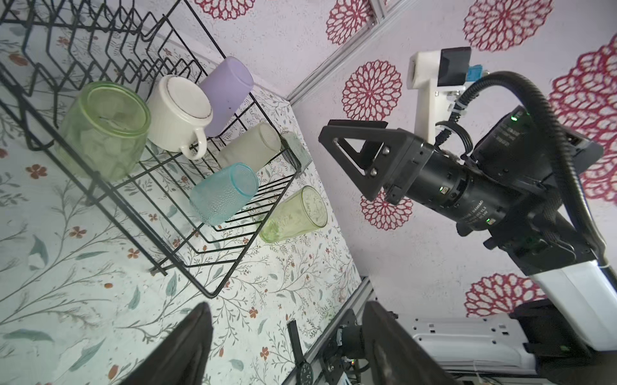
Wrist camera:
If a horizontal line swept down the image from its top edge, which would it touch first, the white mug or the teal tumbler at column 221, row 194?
the white mug
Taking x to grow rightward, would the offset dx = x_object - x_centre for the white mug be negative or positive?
negative
